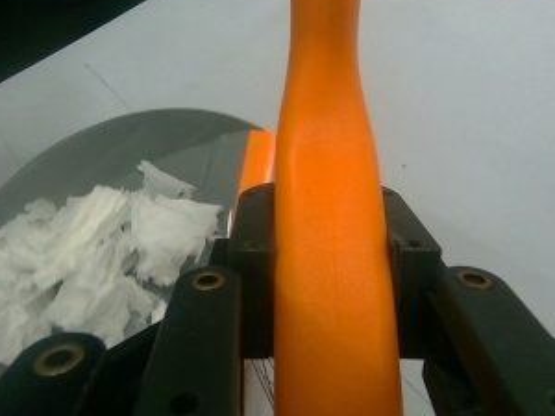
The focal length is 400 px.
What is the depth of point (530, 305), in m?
0.184
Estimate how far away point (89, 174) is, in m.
0.228
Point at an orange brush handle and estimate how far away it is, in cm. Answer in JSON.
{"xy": [337, 342], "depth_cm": 7.1}
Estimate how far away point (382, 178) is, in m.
0.239
